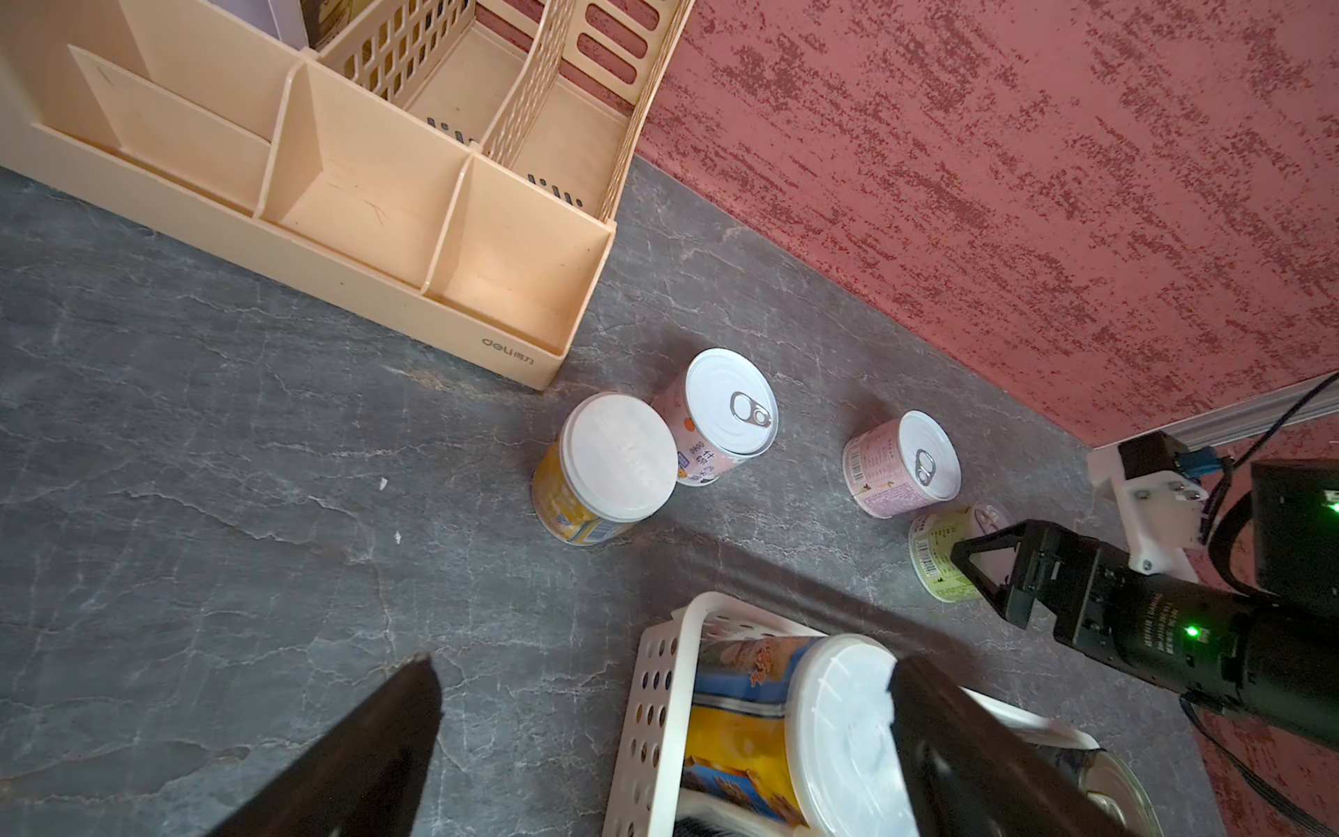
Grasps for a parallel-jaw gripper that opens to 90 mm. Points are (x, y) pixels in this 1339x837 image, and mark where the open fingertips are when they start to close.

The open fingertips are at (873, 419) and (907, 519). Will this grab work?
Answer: Yes

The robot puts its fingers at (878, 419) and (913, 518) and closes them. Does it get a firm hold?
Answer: Yes

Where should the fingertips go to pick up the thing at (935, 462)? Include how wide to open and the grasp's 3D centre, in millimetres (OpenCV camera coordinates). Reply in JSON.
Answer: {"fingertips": [[877, 418], [923, 518]], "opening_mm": 90, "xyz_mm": [213, 44, 423]}

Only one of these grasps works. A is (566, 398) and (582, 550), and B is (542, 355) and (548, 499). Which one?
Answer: A

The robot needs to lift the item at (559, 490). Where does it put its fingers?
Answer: [[552, 410], [653, 533]]

